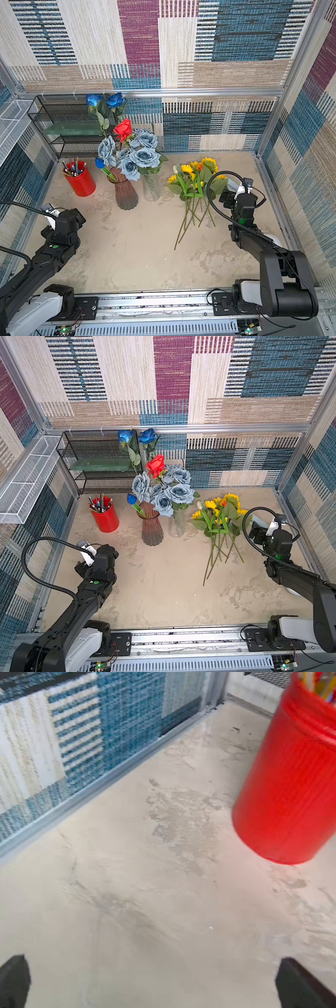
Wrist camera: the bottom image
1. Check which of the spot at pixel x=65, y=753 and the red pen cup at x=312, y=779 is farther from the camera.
The spot at pixel x=65, y=753.
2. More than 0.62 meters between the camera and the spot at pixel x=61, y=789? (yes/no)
No.
